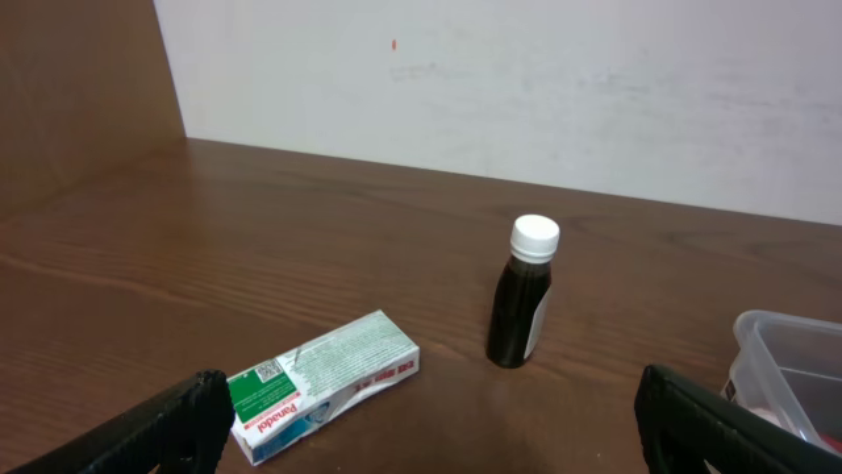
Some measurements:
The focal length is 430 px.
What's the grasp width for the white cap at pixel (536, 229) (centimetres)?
2.9 cm
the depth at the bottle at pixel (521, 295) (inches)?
11.3 in
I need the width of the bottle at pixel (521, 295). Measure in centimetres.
3.5 cm
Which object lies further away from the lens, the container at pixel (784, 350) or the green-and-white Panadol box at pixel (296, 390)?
the green-and-white Panadol box
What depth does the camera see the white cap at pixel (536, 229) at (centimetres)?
27.1 cm
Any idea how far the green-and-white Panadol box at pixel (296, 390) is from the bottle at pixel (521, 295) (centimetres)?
15.4 cm
